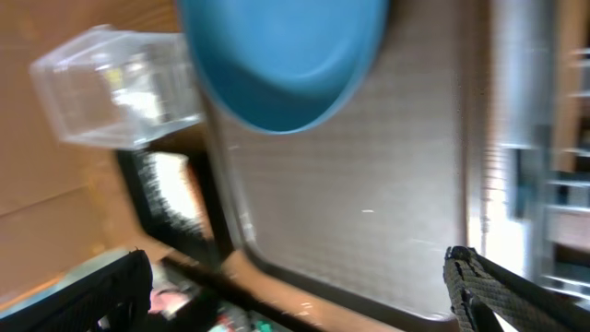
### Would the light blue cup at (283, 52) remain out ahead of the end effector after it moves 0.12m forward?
Yes.

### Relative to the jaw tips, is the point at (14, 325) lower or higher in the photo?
Lower.

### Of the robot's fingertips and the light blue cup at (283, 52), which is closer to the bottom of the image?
The robot's fingertips.

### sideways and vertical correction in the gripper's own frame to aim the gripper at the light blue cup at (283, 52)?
0.010m to the left, then 0.050m up.

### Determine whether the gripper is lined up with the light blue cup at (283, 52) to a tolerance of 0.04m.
No.

